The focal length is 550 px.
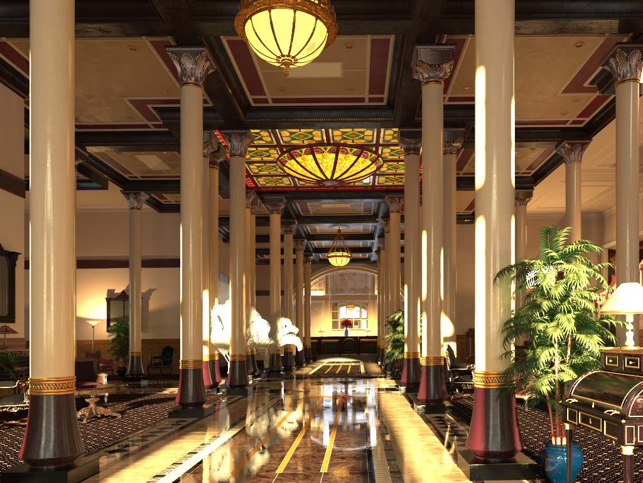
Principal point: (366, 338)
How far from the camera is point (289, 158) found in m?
14.4

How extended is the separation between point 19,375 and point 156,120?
6.36m

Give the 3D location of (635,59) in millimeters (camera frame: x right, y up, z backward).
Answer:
(4304, 4503, -8809)

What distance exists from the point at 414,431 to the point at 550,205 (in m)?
16.8

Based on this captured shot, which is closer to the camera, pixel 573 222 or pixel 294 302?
pixel 573 222

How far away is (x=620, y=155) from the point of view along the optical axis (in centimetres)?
897

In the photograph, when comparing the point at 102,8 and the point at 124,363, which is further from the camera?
the point at 124,363

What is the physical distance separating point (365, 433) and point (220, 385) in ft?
22.8

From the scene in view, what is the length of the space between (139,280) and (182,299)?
365 inches

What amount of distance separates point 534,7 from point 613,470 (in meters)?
6.79

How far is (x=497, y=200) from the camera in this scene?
4750 mm

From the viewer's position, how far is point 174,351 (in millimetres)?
20528

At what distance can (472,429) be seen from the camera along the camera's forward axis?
192 inches

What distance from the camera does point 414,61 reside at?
9.06 metres

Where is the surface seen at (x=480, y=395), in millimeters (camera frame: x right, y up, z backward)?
(1033, -497, -4819)

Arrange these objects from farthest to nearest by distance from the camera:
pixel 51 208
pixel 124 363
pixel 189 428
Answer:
pixel 124 363
pixel 189 428
pixel 51 208

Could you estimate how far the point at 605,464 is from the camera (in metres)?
5.18

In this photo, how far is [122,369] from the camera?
64.5 ft

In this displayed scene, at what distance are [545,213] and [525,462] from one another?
2001cm

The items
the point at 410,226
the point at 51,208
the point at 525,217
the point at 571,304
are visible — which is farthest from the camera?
the point at 525,217

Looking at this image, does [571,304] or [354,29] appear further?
[354,29]

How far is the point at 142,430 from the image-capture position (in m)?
7.52

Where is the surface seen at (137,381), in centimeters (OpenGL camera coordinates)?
(-697, -131, -1683)
